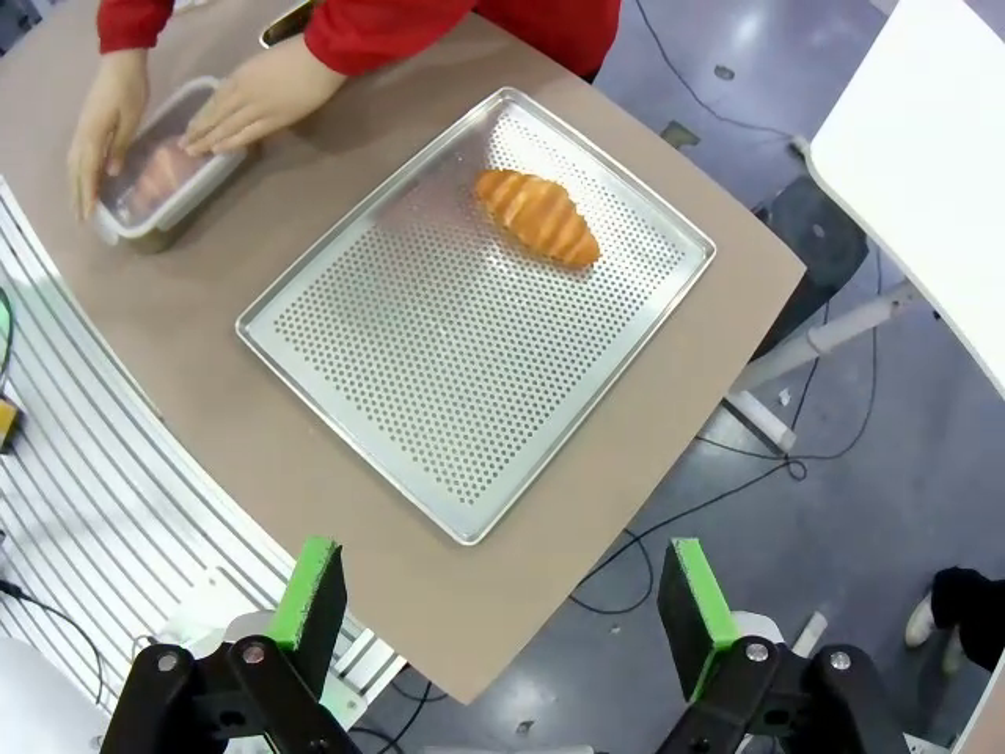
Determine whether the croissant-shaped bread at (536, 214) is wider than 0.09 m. no
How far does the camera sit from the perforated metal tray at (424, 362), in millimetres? 524 mm
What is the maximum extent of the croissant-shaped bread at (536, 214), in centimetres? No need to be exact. 14 cm
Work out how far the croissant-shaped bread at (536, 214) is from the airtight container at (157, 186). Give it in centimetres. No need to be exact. 40 cm
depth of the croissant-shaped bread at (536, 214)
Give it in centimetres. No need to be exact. 52 cm
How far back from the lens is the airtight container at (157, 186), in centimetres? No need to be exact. 50 cm
